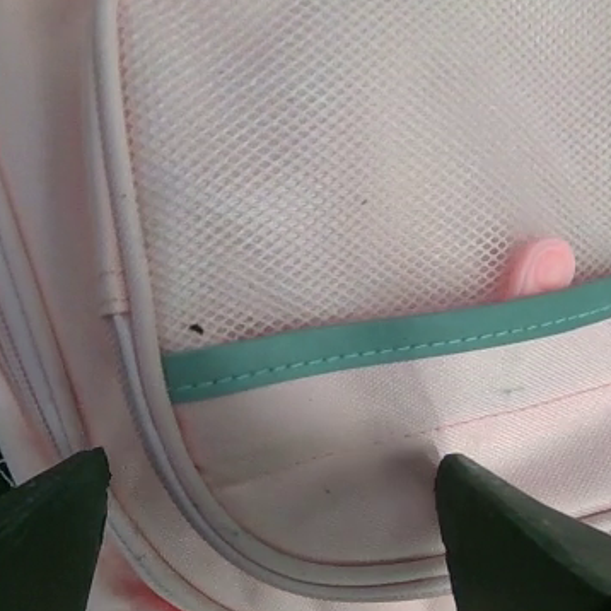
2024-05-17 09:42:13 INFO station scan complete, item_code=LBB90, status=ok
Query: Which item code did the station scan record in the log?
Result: Item code LBB90
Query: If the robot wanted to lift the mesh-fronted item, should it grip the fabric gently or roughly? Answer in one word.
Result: Gently
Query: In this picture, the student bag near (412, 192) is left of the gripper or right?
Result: right
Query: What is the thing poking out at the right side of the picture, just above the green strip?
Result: It's a small, rounded pink tab or object that looks soft and smooth.
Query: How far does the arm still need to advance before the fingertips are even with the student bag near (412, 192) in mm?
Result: about 36 mm
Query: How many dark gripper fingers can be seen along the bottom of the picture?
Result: There are two dark gripper fingers.
